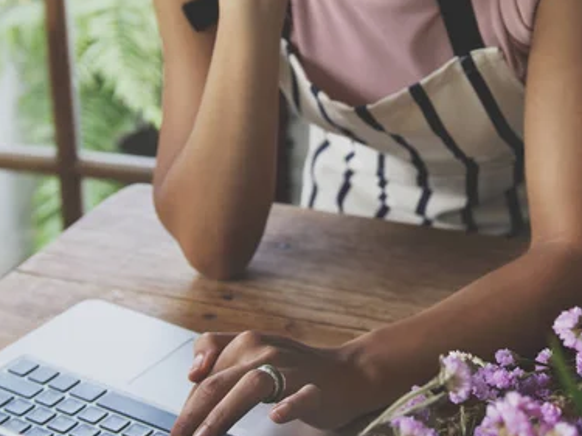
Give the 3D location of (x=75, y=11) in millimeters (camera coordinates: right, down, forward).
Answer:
(-418, -400, 2312)

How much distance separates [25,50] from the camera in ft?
8.08

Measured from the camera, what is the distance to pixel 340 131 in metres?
1.44

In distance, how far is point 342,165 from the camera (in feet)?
5.12

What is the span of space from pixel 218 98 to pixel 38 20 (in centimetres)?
124

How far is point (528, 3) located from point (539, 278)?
11.1 inches

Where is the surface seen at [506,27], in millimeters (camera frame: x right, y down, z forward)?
(219, -194, 1229)

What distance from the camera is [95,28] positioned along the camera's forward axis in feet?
7.50

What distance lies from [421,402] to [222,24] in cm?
69

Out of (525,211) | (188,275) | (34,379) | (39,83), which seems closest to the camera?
(34,379)

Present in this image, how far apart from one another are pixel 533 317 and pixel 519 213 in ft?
1.64

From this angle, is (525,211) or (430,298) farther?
(525,211)

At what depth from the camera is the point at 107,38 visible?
2.29 meters

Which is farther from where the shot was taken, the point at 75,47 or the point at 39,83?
the point at 39,83

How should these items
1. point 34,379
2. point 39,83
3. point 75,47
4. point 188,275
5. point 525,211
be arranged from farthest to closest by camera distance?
1. point 39,83
2. point 75,47
3. point 525,211
4. point 188,275
5. point 34,379

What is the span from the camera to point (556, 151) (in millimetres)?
1123

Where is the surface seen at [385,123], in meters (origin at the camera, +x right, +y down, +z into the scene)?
(0.11, -0.11, 1.36)

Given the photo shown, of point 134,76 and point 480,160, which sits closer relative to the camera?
point 480,160

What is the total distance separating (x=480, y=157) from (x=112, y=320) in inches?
20.9

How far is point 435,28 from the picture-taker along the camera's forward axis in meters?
1.31

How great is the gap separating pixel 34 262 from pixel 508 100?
21.1 inches

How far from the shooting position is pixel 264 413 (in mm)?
946

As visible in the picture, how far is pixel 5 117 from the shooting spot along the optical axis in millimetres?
2463
